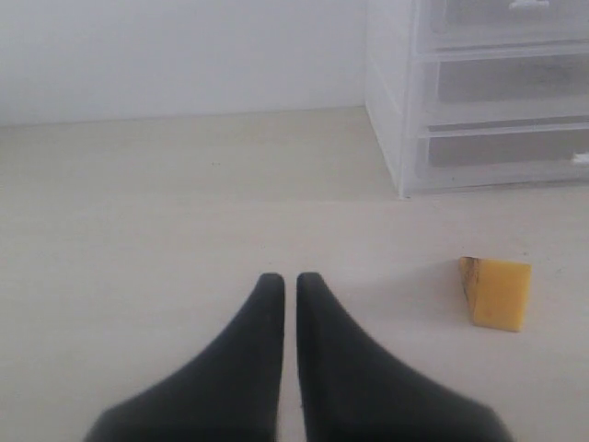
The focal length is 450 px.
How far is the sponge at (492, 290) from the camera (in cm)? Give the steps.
True span ≈ 4.9 cm
Edge pixels: (488, 326), (496, 260)
Apparent span = sqrt((496 - 488)^2 + (326 - 260)^2) = 66 px
Distance from the camera = focal length * true span / apparent span = 450 * 4.9 / 66 = 33.4 cm
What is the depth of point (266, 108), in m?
0.673
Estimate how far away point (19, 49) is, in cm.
62.0
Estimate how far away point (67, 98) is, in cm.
66.1
